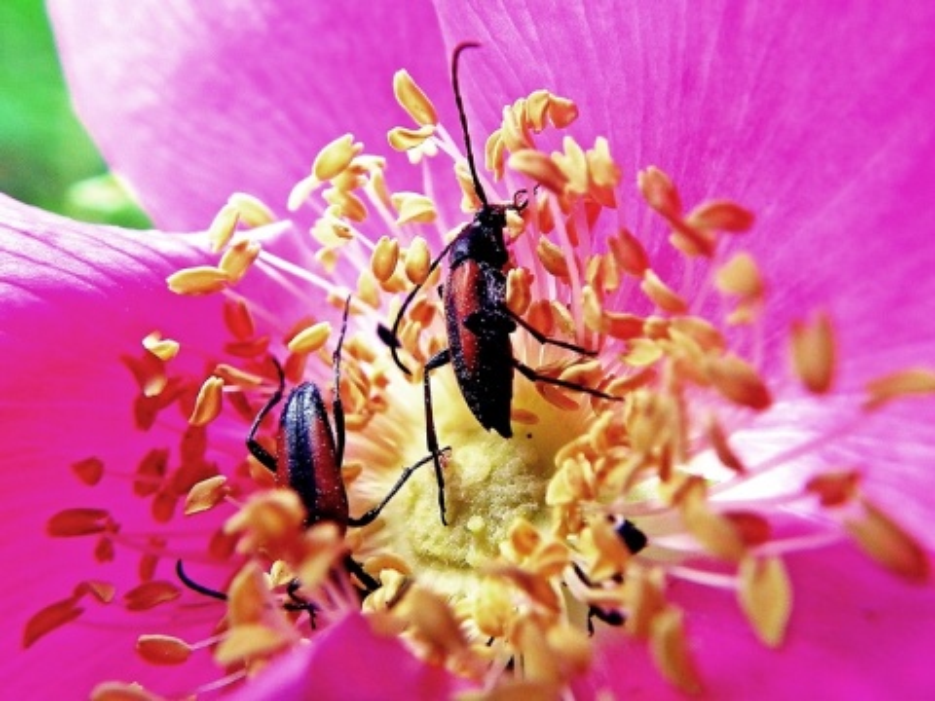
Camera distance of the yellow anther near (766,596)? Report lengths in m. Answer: 0.072
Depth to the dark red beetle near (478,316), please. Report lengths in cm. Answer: 8.6
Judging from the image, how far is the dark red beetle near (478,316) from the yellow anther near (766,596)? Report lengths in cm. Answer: 1.9
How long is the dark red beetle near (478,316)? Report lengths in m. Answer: 0.018
